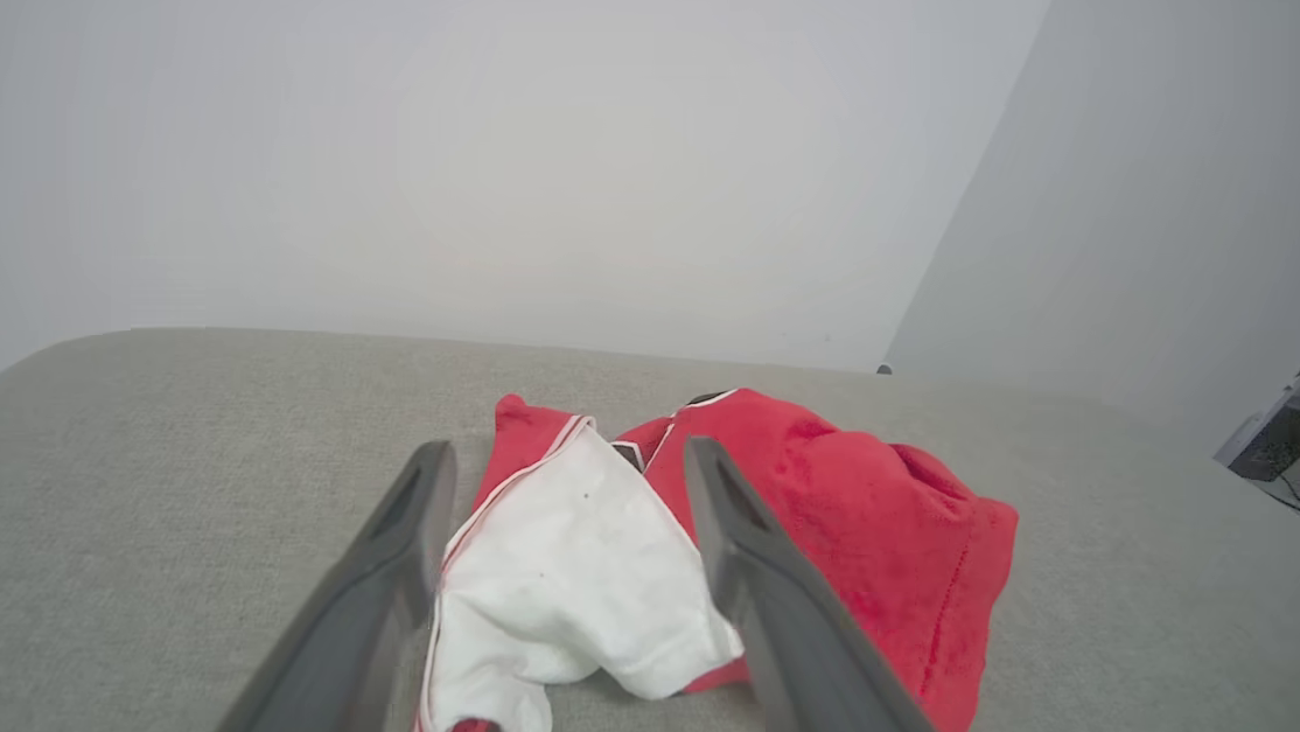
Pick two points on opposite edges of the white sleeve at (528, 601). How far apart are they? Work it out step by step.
Actual size ≈ 9.8 cm
Edge pixels: (427, 652), (680, 527)
Size in the image = √((680 − 427)² + (652 − 527)²) = 282 px
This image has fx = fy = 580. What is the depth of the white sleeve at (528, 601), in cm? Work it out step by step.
Depth = focal length × actual size ÷ size in the image = 580 × 9.8 ÷ 282 = 20.2 cm
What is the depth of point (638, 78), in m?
0.566
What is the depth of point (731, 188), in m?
0.647
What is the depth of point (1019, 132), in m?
0.671
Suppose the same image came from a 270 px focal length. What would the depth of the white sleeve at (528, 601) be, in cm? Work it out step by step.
Depth = focal length × actual size ÷ size in the image = 270 × 9.8 ÷ 282 = 9.4 cm
